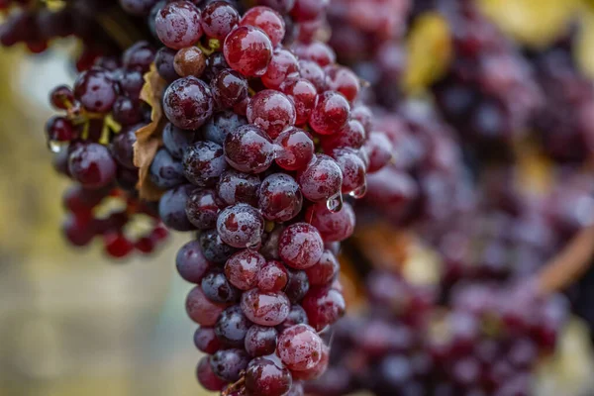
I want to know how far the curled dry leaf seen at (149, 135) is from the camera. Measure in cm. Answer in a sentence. In camera coordinates, the curled dry leaf seen at (149, 135) has a depth of 28.3 cm.
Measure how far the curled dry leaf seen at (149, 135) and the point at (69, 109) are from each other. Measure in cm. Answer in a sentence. Measured point to point, the curled dry leaf seen at (149, 135) and the point at (69, 109) are 2.7 cm apart.
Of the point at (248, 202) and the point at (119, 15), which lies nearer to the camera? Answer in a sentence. Comparing how far the point at (248, 202) and the point at (119, 15) are from the camera, the nearer is the point at (248, 202).
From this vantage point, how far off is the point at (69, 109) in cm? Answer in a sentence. The point at (69, 109) has a depth from the camera of 28.8 cm.
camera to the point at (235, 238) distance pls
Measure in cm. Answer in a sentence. The camera's distance to the point at (235, 238) comes out to 25.3 cm.
